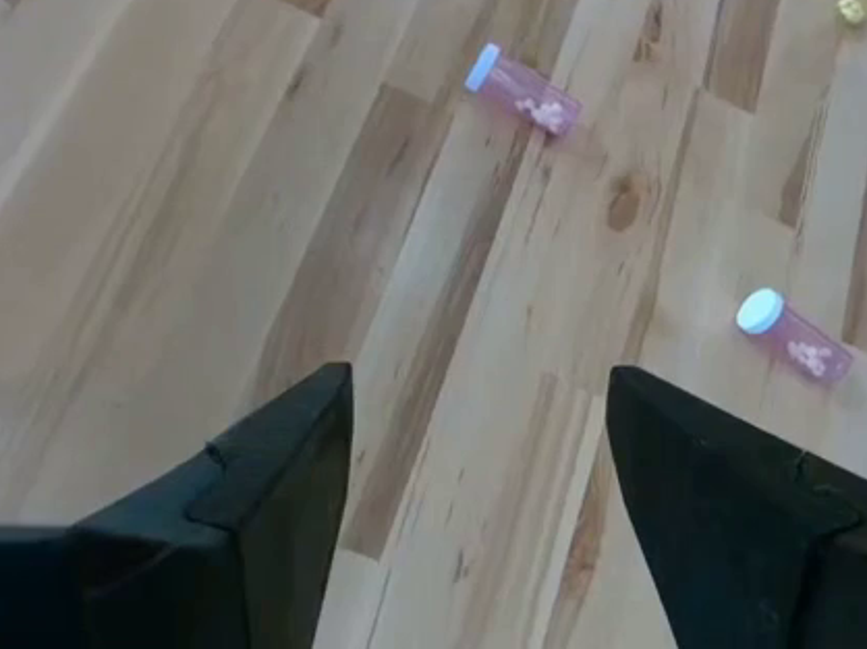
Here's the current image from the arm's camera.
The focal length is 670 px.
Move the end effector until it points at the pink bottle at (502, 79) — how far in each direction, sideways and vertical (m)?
0.028 to the right; 0.034 up
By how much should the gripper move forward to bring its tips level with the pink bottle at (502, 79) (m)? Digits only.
0.288
